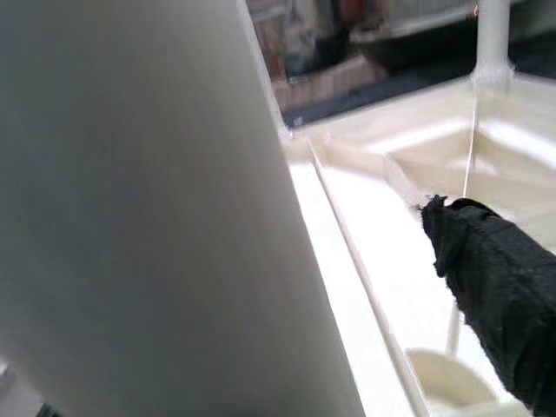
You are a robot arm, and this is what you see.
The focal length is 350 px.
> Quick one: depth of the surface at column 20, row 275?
5.2 centimeters
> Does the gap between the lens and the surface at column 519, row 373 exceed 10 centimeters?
no
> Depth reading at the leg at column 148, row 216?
4.7 centimeters
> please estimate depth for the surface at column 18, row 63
4.7 centimeters
